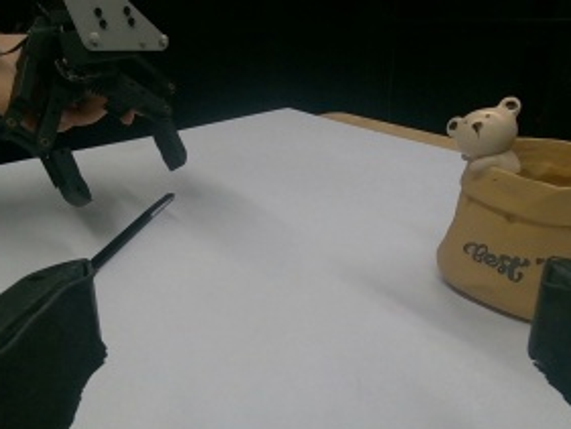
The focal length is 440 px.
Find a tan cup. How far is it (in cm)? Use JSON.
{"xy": [539, 214], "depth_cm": 20.1}
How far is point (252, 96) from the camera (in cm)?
134.8
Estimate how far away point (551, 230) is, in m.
0.20
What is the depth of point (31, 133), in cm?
29.9
